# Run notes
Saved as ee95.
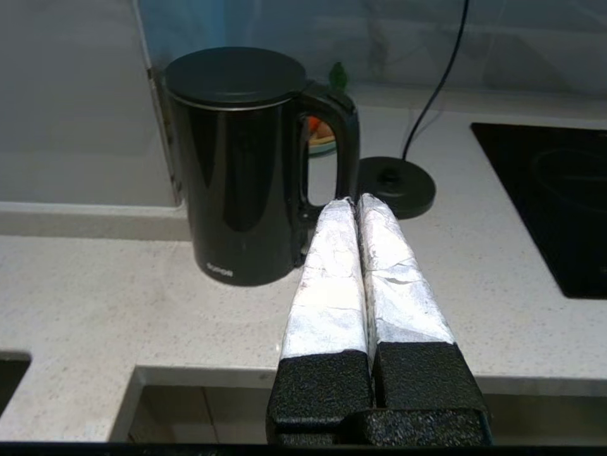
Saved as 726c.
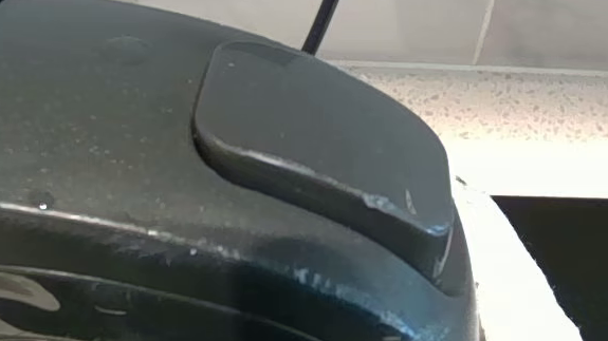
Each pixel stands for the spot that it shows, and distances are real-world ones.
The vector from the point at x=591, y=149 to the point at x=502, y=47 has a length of 3 inches.
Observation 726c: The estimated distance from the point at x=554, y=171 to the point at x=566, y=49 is 3 inches.
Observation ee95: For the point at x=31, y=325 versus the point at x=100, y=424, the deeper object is the point at x=31, y=325.
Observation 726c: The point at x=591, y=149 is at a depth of 17 inches.
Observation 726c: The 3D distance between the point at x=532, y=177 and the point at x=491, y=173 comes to 1 inch.
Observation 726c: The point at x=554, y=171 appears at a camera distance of 17 inches.
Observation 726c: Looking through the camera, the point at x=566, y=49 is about 16 inches away.
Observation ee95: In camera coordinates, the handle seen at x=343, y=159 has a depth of 15 inches.
